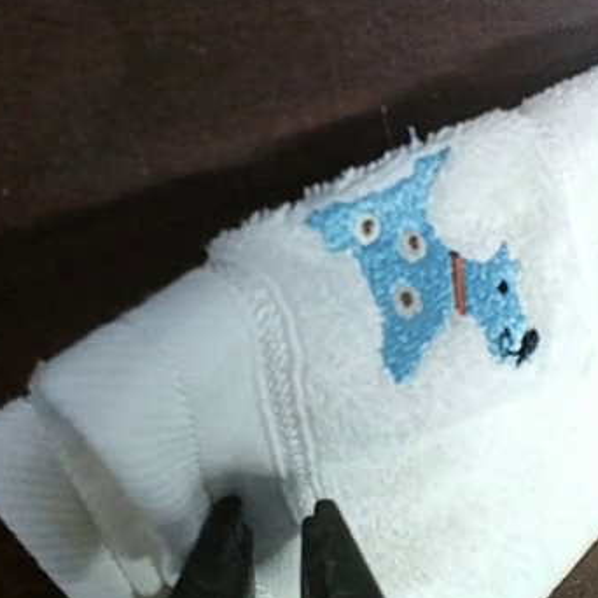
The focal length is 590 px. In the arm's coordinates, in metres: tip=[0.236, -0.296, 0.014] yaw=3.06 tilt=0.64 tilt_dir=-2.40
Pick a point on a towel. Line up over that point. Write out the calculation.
Towel: pixel (455, 343)
Going straight down, the gripper lands at: (276, 525)
Error right in the picture ≈ 0.032 m
Error up in the picture ≈ 0.032 m
Picture right, in the arm's axes = (cos(yaw), sin(yaw)) = (cos(3.06), sin(3.06)) = (-0.997, 0.082)
Picture up, in the arm's axes = (-sin(yaw), cos(yaw)) = (-0.082, -0.997)
Move = error right * picture right + error up * picture up = 0.032 * (-0.997, 0.082) + 0.032 * (-0.082, -0.997) = (-0.035, -0.029) m
New position = tip + move = (0.236, -0.296) + (-0.035, -0.029) = (0.201, -0.325) m
Distance to move = sqrt((-0.035)^2 + (-0.029)^2) = 0.045 m
Lined up before moving (within 0.02 m)? 0.045 >= 0.02, so no
